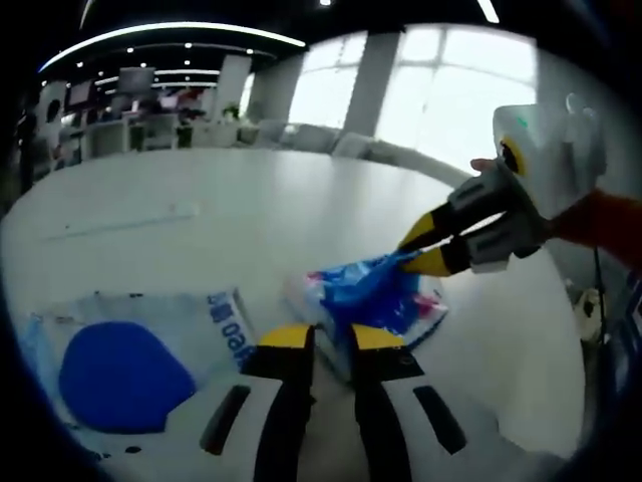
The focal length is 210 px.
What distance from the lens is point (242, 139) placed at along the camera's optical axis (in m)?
2.604

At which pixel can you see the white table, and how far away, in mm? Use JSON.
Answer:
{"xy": [251, 201], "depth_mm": 324}

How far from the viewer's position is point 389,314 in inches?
5.98

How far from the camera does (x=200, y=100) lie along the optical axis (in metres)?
3.775

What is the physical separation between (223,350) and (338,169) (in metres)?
0.722

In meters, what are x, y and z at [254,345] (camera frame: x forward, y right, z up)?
(0.103, -0.042, -0.061)

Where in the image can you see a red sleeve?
(607, 216)

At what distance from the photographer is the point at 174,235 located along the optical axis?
197 millimetres

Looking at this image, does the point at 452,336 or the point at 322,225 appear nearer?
the point at 452,336

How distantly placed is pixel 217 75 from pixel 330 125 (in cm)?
369.9

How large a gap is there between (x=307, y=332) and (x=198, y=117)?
19.232 ft

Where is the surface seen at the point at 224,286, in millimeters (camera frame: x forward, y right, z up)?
(160, -89, -42)

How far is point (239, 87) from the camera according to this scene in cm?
406.2

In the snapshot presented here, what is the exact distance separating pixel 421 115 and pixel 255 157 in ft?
6.787

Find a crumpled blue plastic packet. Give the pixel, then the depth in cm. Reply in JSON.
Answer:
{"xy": [373, 294], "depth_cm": 14.5}

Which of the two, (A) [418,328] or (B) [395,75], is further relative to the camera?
(B) [395,75]

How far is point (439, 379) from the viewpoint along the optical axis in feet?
0.393

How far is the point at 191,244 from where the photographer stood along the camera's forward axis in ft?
0.633

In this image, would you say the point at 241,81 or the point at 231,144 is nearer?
the point at 231,144

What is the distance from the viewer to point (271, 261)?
207 millimetres
